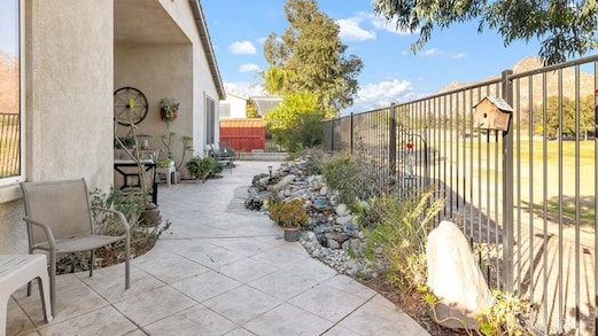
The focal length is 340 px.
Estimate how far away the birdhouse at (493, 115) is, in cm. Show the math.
Endpoints: (473, 113), (512, 113)
Real span ≈ 27.9 cm
Span in the image = 512 - 473 = 39 px
Distance = focal length * real span / span in the image = 340 * 27.9 / 39 = 243.2 cm
